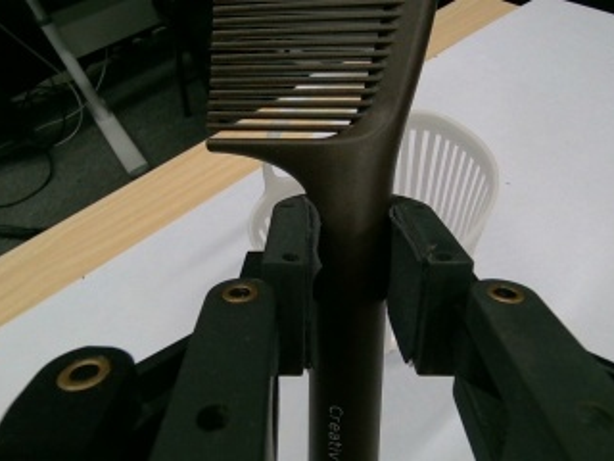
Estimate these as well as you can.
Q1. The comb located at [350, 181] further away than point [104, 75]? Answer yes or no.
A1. no

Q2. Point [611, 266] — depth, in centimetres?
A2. about 27.4 cm

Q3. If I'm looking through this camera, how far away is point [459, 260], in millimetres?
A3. about 77 mm

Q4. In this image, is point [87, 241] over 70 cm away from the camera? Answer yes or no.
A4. no

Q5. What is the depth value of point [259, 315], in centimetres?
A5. about 6.8 cm

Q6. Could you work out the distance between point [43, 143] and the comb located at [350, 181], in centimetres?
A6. about 180.1 cm

